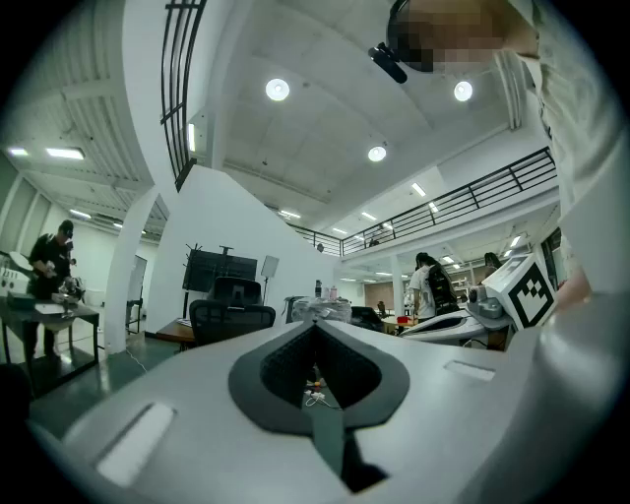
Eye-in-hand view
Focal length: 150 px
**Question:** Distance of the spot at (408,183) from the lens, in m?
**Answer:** The camera is 5.501m from the spot at (408,183).

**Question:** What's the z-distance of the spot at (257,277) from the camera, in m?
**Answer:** The camera is 2.630m from the spot at (257,277).

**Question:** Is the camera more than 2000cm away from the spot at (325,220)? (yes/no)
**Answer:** no

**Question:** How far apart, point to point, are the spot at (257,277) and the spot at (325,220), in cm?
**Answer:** ~650.1cm

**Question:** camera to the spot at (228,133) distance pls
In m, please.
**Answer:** 4.125m from the camera.

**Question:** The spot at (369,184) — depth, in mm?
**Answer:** Depth: 5881mm.

